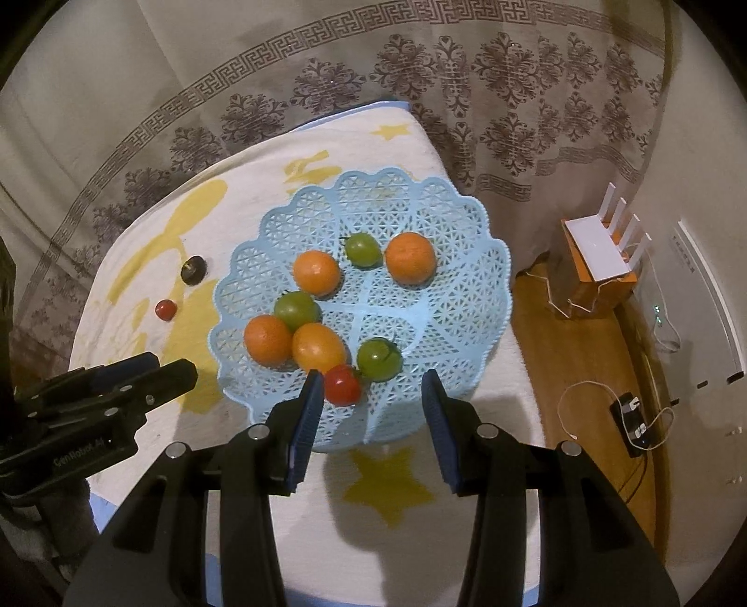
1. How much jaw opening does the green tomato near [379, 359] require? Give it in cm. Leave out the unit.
2.8
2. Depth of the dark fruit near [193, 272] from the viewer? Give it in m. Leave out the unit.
0.304
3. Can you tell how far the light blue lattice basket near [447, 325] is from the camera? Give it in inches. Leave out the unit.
7.5
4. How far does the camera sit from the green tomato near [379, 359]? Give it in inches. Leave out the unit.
7.0
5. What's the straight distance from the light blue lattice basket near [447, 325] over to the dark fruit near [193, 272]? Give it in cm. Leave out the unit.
29.9
